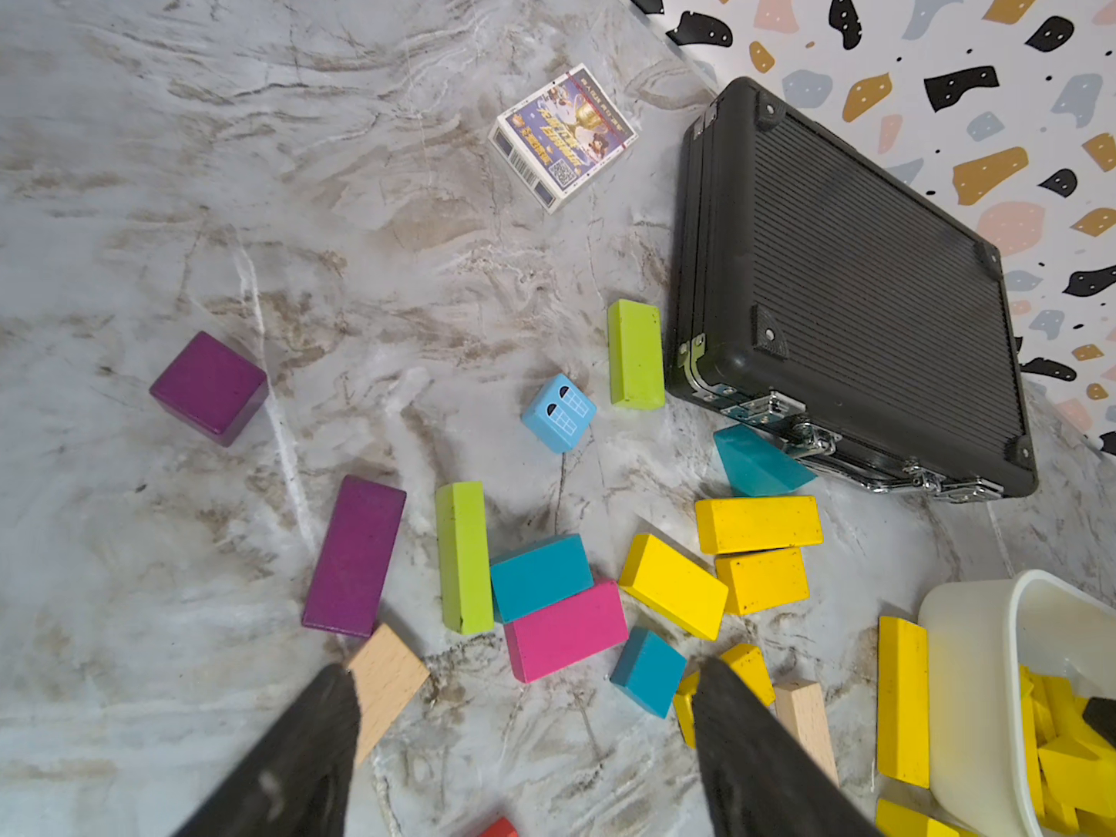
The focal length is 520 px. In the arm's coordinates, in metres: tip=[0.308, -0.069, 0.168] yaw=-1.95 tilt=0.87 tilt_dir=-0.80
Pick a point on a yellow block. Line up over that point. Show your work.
Yellow block: at (748, 523)
Going straight down, the gripper lands at: (378, 618)
Gap right in the image ≈ 0.217 m
Gap up in the image ≈ 0.042 m
Image right, in the arm's axes = (cos(yaw), sin(yaw)) = (cos(-1.95), sin(-1.95)) = (-0.370, -0.929)
Image up, in the arm's axes = (-sin(yaw), cos(yaw)) = (0.929, -0.370)
Move = gap right × image right + gap up × image up = 0.217 × (-0.370, -0.929) + 0.042 × (0.929, -0.370) = (-0.041, -0.217) m
Goal = tip + move = (0.308, -0.069) + (-0.041, -0.217) = (0.267, -0.286) m
Length of the move = √((-0.041)² + (-0.217)²) = 0.221 m
Lined up before moving (within 0.02 m)? 0.221 ≥ 0.02, so no
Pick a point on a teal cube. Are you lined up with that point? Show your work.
Teal cube: at (651, 665)
Going straight down, the gripper lands at: (378, 618)
Gap right in the image ≈ 0.140 m
Gap up in the image ≈ -0.026 m
Image right, in the arm's axes = (cos(yaw), sin(yaw)) = (cos(-1.95), sin(-1.95)) = (-0.370, -0.929)
Image up, in the arm's axes = (-sin(yaw), cos(yaw)) = (0.929, -0.370)
Move = gap right × image right + gap up × image up = 0.140 × (-0.370, -0.929) + (-0.026) × (0.929, -0.370) = (-0.076, -0.120) m
Goal = tip + move = (0.308, -0.069) + (-0.076, -0.120) = (0.232, -0.189) m
Length of the move = √((-0.076)² + (-0.120)²) = 0.142 m
Lined up (within 0.02 m)? 0.142 ≥ 0.02, so no
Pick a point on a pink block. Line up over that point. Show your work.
Pink block: at (573, 630)
Going straight down, the gripper lands at: (378, 618)
Gap right in the image ≈ 0.094 m
Gap up in the image ≈ -0.008 m
Image right, in the arm's axes = (cos(yaw), sin(yaw)) = (cos(-1.95), sin(-1.95)) = (-0.370, -0.929)
Image up, in the arm's axes = (-sin(yaw), cos(yaw)) = (0.929, -0.370)
Move = gap right × image right + gap up × image up = 0.094 × (-0.370, -0.929) + (-0.008) × (0.929, -0.370) = (-0.042, -0.084) m
Goal = tip + move = (0.308, -0.069) + (-0.042, -0.084) = (0.266, -0.153) m
Length of the move = √((-0.042)² + (-0.084)²) = 0.094 m
Lined up before moving (within 0.02 m)? 0.094 ≥ 0.02, so no
